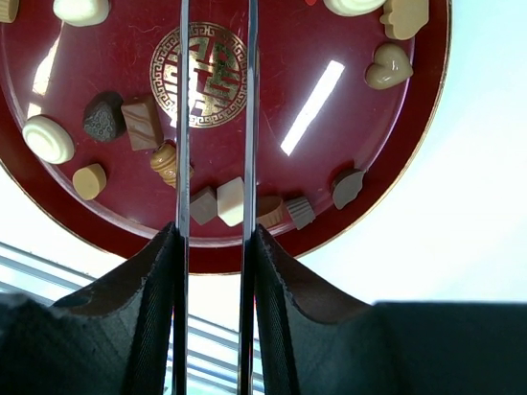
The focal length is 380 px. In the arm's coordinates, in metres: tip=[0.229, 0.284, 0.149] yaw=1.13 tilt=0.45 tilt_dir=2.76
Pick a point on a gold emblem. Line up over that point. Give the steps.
Gold emblem: at (217, 52)
Spot straight below the gripper: (223, 131)
Offset right in the image ≈ -0.005 m
Offset up in the image ≈ 0.054 m
Image right, in the arm's axes = (cos(yaw), sin(yaw)) = (cos(1.13), sin(1.13)) = (0.427, 0.904)
Image up, in the arm's axes = (-sin(yaw), cos(yaw)) = (-0.904, 0.427)
Move = offset right · image right + offset up · image up = -0.005 · (0.427, 0.904) + 0.054 · (-0.904, 0.427) = (-0.051, 0.019) m
Target = tip + move = (0.229, 0.284) + (-0.051, 0.019) = (0.178, 0.303) m
Length of the move = √((-0.051)² + 0.019²) = 0.054 m
Lined up before the move (within 0.02 m)? 0.054 ≥ 0.02, so no
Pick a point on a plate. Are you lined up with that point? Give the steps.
Plate: at (35, 64)
Spot straight below the gripper: (223, 131)
Offset right in the image ≈ -0.126 m
Offset up in the image ≈ 0.045 m
Image right, in the arm's axes = (cos(yaw), sin(yaw)) = (cos(1.13), sin(1.13)) = (0.427, 0.904)
Image up, in the arm's axes = (-sin(yaw), cos(yaw)) = (-0.904, 0.427)
Move = offset right · image right + offset up · image up = -0.126 · (0.427, 0.904) + 0.045 · (-0.904, 0.427) = (-0.094, -0.095) m
Target = tip + move = (0.229, 0.284) + (-0.094, -0.095) = (0.135, 0.189) m
Length of the move = √((-0.094)² + (-0.095)²) = 0.134 m
Lined up (within 0.02 m)? 0.134 ≥ 0.02, so no
